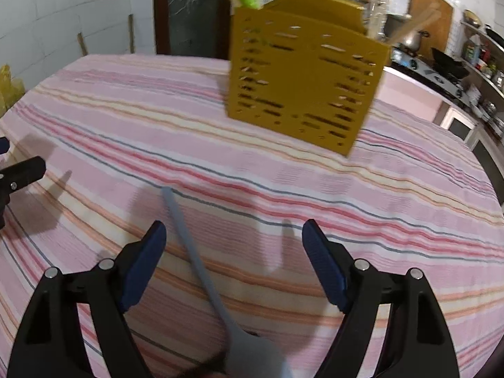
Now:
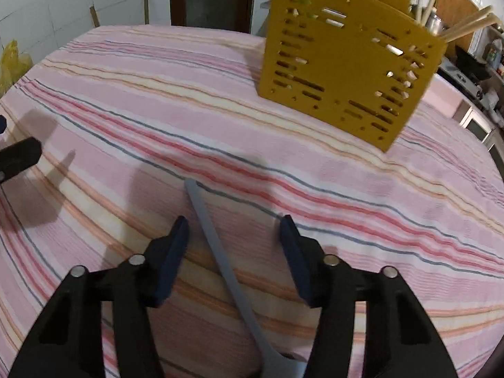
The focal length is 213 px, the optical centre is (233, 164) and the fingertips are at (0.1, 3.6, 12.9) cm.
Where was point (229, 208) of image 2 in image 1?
[199, 210]
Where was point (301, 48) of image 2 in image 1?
[260, 72]
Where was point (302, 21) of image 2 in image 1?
[259, 48]
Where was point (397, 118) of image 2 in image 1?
[353, 125]
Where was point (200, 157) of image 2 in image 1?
[175, 170]
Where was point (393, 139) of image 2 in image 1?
[352, 144]
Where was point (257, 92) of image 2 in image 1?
[226, 113]
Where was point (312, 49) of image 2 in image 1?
[269, 72]
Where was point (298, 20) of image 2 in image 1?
[255, 48]
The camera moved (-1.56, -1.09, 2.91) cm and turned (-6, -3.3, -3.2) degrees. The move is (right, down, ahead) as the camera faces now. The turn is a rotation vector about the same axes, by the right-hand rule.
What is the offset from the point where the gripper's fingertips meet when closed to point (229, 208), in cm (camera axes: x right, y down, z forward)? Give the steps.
Match in image 1: (199, 210)
Lens distortion: small
Corrected for the turn = (199, 210) rotated by (6, 3.3, 3.2) degrees = (210, 185)
Parallax in y = 185 - 208 = -23 px
Pixels from centre = 185 - 164 = 21 px
Depth = (focal length × move down - pixels from centre × move ahead) / parallax = (213 × (-1.09) - 21 × 2.91) / (-23) = (-232.17 - 61.11) / (-23) = -293.28 / (-23) = 12.8 cm
Right of the camera = (x - centre x) × depth / focal length = (229 - 233) × 12.8 / 213 = -0.2 cm
Down from the camera = (y - centre y) × depth / focal length = (208 - 164) × 12.8 / 213 = 2.6 cm
Offset = (right, down, depth) - fingertips = (-0.2, 2.6, 12.8) - (0.1, 3.6, 12.9) = (-0.3, -1.0, -0.1) cm
Would the fingertips close on that exact spot? yes
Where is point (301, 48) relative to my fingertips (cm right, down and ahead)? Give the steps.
Match in image 1: (260, 72)
Lens distortion: too large to triangulate
Depth by eye ≈ 15.5 cm
Right of the camera ≈ 5.8 cm
Down from the camera ≈ -9.9 cm
Offset = (right, down, depth) - fingertips = (5.8, -9.9, 15.5) - (0.1, 3.6, 12.9) = (5.7, -13.5, 2.6) cm
Would the fingertips close on that exact spot? no
